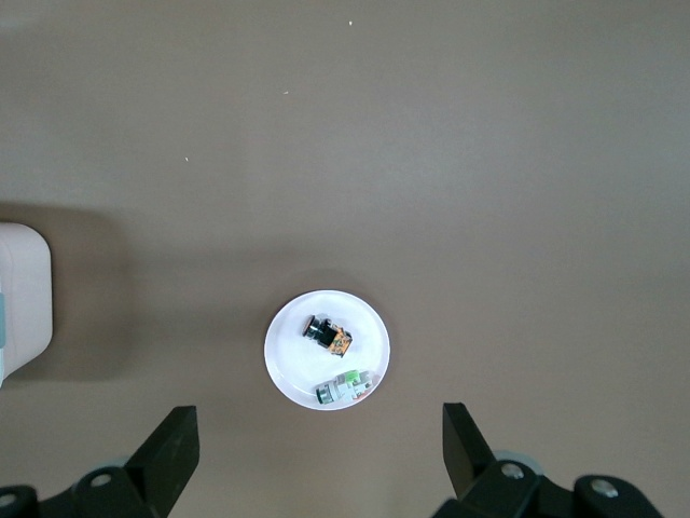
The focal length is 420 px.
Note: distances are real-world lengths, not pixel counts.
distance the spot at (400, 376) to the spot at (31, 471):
590 millimetres
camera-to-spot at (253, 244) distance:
608 millimetres
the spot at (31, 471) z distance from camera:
641 millimetres
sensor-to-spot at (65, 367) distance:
622 millimetres
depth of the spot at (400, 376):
644 millimetres
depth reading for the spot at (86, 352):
620 millimetres
